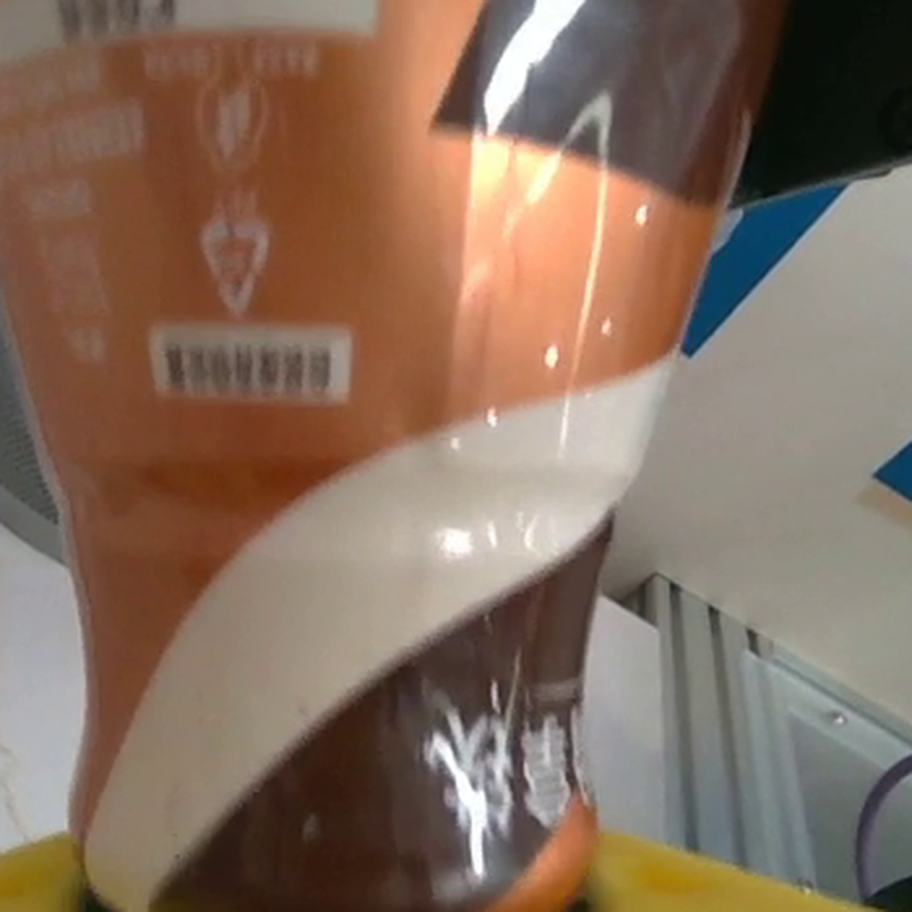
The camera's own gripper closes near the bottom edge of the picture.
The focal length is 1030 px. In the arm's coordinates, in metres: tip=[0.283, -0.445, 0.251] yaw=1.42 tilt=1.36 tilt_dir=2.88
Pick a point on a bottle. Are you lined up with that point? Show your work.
Bottle: at (316, 397)
Spot straight below the gripper: (334, 880)
Error right in the image ≈ -0.024 m
Error up in the image ≈ 0.001 m
Image right, in the arm's axes = (cos(yaw), sin(yaw)) = (cos(1.42), sin(1.42)) = (0.150, 0.989)
Image up, in the arm's axes = (-sin(yaw), cos(yaw)) = (-0.989, 0.150)
Move = error right * image right + error up * image up = -0.024 * (0.150, 0.989) + 0.001 * (-0.989, 0.150) = (-0.005, -0.024) m
New position = tip + move = (0.283, -0.445) + (-0.005, -0.024) = (0.278, -0.469) m
Length of the move = sqrt((-0.005)^2 + (-0.024)^2) = 0.025 m
Lined up (within 0.02 m)? 0.025 >= 0.02, so no
